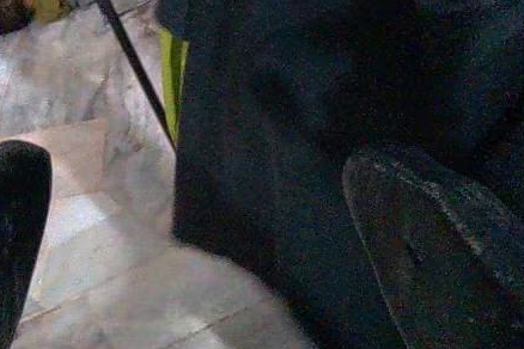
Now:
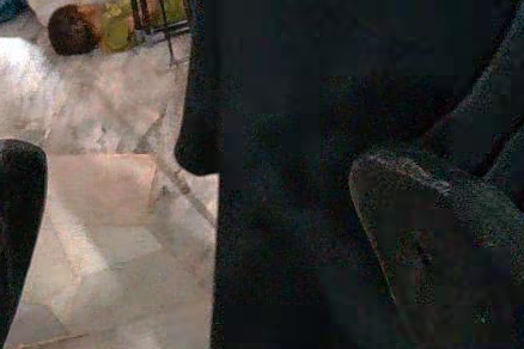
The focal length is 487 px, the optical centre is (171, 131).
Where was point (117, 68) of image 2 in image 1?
[56, 38]
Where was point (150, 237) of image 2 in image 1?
[108, 200]
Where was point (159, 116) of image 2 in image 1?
[104, 78]
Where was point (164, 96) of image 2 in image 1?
[106, 57]
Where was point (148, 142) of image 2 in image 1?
[96, 107]
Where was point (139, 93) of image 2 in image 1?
[81, 59]
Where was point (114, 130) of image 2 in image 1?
[60, 102]
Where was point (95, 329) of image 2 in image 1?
[67, 299]
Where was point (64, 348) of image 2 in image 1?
[40, 323]
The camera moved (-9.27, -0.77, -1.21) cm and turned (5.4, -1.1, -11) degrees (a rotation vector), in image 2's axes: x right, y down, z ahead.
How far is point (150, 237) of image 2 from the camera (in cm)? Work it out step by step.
In image 1: (108, 200)
Lens distortion: small
With the camera's turn undone = (108, 200) rotated by (-5.4, 1.1, 11) degrees = (100, 234)
Parallax in x = 100 - 150 = -50 px
Pixels from centre = 100 - 171 = -71 px
Depth = (focal length * move right - pixels from centre * move ahead) / parallax = (487 * (-9.27) - (-71) * (-1.21)) / (-50) = (-4514.49 - 85.91) / (-50) = -4600.4 / (-50) = 92.0 cm
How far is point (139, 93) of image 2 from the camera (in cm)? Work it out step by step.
In image 1: (81, 59)
Lens distortion: small
With the camera's turn undone = (81, 59) rotated by (-5.4, 1.1, 11) degrees = (102, 91)
Parallax in x = 102 - 139 = -37 px
Pixels from centre = 102 - 171 = -69 px
Depth = (focal length * move right - pixels from centre * move ahead) / parallax = (487 * (-9.27) - (-69) * (-1.21)) / (-37) = (-4514.49 - 83.49) / (-37) = -4597.98 / (-37) = 124.3 cm
